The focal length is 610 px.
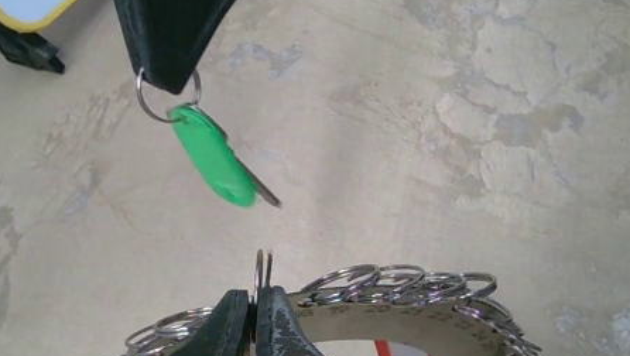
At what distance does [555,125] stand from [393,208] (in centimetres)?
10.3

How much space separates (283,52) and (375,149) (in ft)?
0.381

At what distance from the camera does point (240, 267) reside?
0.338 metres

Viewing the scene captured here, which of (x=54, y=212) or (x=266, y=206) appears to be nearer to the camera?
(x=266, y=206)

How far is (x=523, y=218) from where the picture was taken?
1.043 feet

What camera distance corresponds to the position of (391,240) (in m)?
0.326

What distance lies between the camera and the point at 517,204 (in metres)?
0.323

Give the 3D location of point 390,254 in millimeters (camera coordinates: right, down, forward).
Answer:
(39, 41, 322)

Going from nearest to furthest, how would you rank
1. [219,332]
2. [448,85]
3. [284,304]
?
[219,332] < [284,304] < [448,85]

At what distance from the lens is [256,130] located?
1.302 ft

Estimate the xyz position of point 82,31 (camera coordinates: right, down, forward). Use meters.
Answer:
(-0.199, -0.124, 0.512)

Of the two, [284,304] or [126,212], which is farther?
[126,212]

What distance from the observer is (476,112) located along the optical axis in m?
0.365

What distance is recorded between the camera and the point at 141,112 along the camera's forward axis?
43.5 centimetres

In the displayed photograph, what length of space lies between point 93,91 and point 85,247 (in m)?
0.145

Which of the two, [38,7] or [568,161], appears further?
[38,7]

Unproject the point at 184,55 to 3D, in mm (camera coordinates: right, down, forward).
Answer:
(-41, -38, 188)

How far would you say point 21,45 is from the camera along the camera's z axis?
47.2 centimetres

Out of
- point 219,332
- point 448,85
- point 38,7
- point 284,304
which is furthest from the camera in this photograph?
point 38,7

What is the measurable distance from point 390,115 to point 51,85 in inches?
10.92

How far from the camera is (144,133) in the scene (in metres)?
0.420

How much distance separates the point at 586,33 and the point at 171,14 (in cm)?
29.4

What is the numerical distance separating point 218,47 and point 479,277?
0.266 m
